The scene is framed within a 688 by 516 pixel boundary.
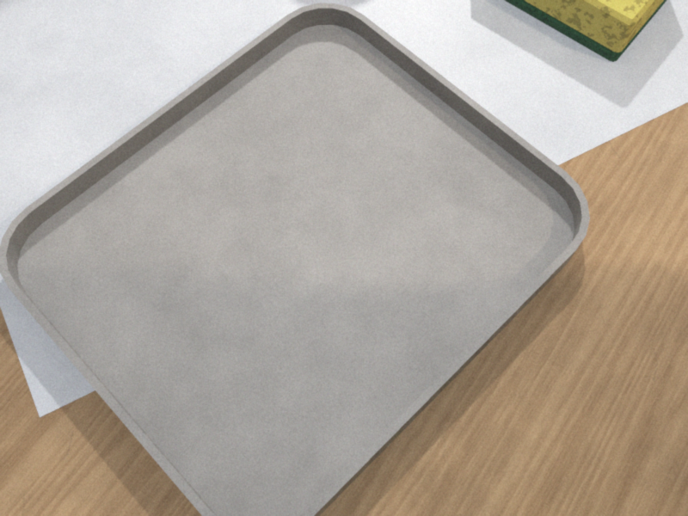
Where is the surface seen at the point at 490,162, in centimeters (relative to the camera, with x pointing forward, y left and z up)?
(34.5, -6.8, 4.5)

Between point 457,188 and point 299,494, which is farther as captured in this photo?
point 457,188

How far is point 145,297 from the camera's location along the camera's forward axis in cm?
31.8

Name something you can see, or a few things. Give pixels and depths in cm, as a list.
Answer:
- tray (292, 261): 32.5 cm

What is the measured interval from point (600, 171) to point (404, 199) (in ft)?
0.308

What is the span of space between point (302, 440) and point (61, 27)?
0.819 ft

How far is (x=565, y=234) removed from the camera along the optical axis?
329 mm

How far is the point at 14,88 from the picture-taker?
369 millimetres

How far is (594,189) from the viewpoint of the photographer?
342mm

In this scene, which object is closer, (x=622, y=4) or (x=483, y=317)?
(x=483, y=317)

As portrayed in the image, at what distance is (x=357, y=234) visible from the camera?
1.083 feet

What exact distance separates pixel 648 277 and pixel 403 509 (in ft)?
0.479

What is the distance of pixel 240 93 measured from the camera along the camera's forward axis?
363 mm

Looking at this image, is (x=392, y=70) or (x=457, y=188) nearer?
(x=457, y=188)

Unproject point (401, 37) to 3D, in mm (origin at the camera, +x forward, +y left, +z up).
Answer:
(380, -29, 113)

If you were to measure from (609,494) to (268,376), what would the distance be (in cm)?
14.1

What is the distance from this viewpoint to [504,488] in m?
0.288

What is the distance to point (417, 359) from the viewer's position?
0.306m
